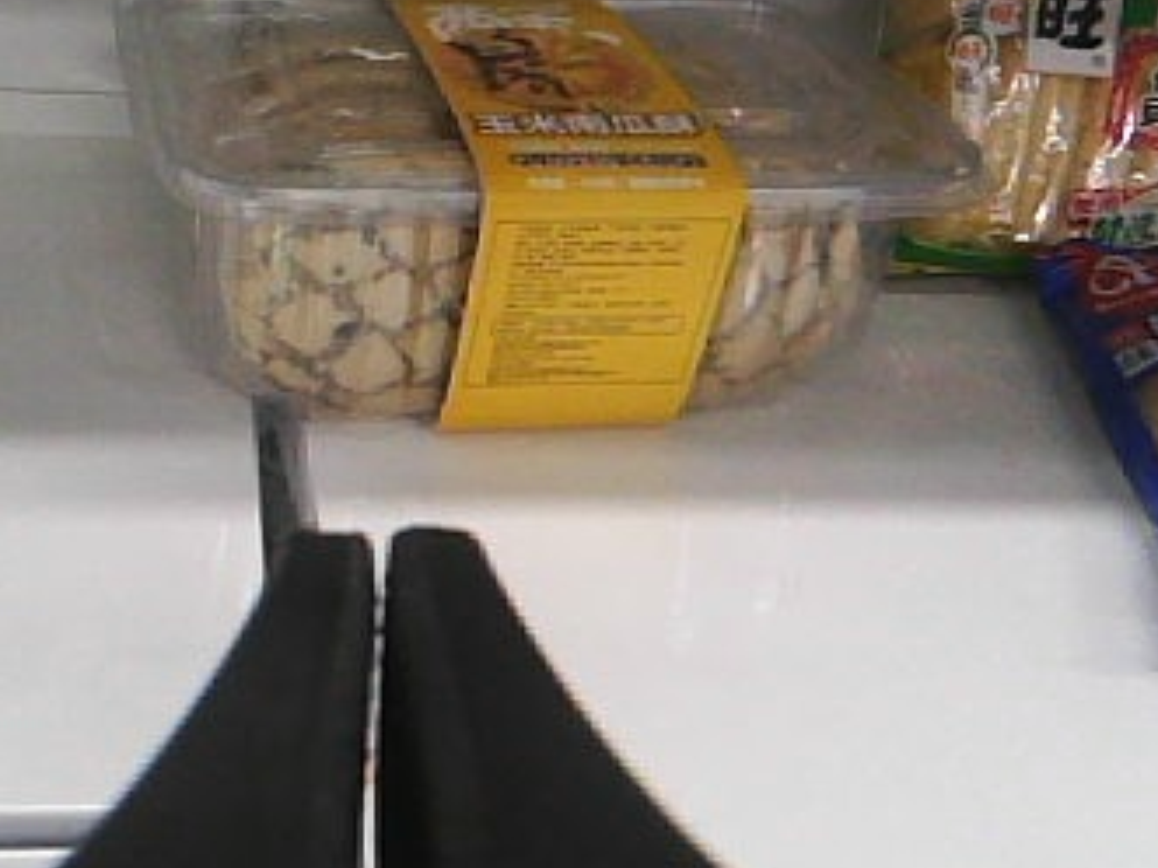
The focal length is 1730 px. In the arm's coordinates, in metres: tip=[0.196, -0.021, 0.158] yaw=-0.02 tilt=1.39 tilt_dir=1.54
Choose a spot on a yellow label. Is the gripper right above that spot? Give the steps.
Yellow label: at (613, 190)
Where the gripper would land: below the image
Gap right in the image ≈ 0.076 m
Gap up in the image ≈ 0.315 m
Image right, in the arm's axes = (cos(yaw), sin(yaw)) = (cos(-0.02), sin(-0.02)) = (1.000, -0.020)
Image up, in the arm's axes = (-sin(yaw), cos(yaw)) = (0.020, 1.000)
Move = gap right * image right + gap up * image up = 0.076 * (1.000, -0.020) + 0.315 * (0.020, 1.000) = (0.082, 0.313) m
Goal = tip + move = (0.196, -0.021) + (0.082, 0.313) = (0.278, 0.292) m
Length of the move = sqrt(0.082^2 + 0.313^2) = 0.324 m
Lined up (within 0.02 m)? 0.324 >= 0.02, so no
